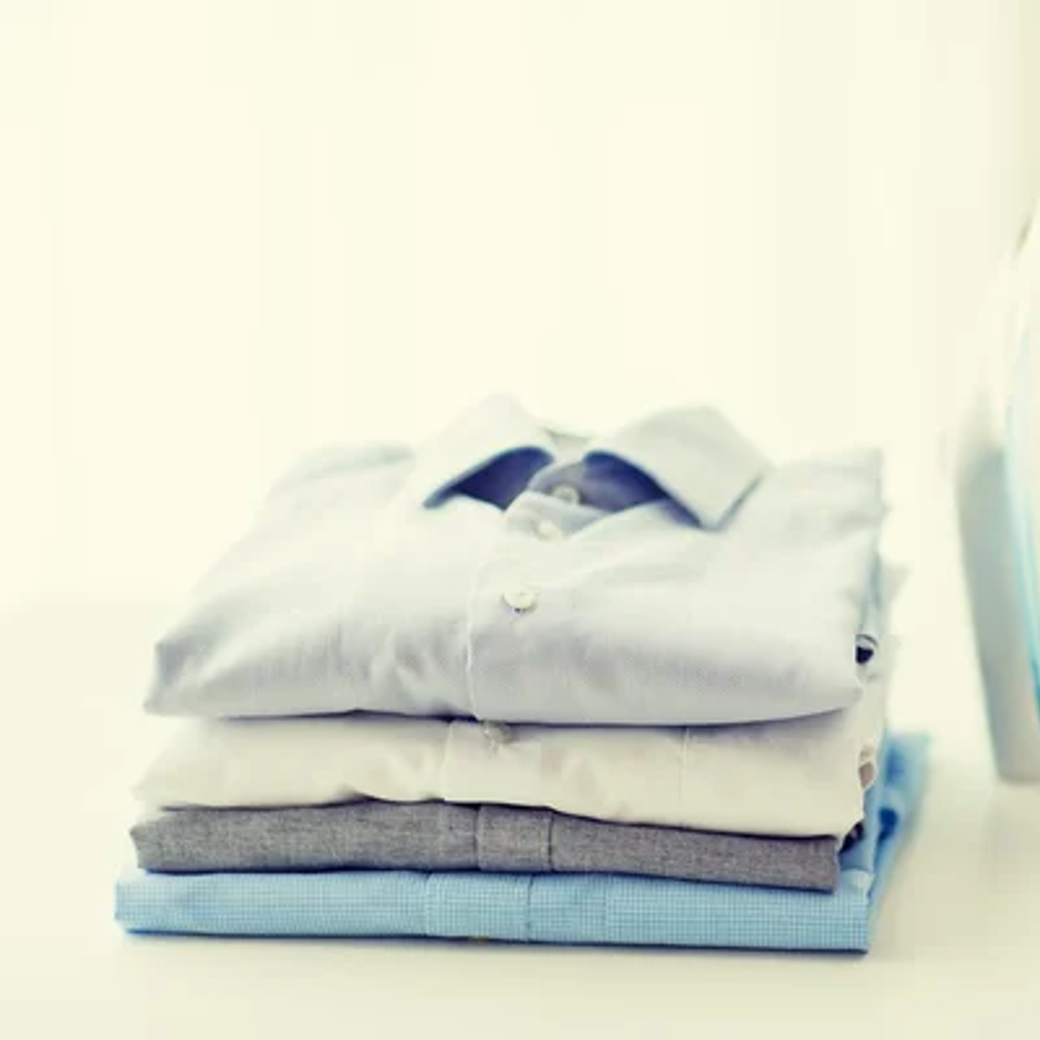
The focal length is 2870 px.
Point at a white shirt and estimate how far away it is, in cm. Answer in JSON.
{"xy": [542, 768], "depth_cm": 100.7}
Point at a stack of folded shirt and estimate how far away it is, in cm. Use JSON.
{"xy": [539, 695], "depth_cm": 99.5}
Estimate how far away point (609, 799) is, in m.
1.005
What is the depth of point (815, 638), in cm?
100.1
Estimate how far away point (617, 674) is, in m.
0.993
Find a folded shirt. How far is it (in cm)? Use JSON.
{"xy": [544, 900], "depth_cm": 100.9}
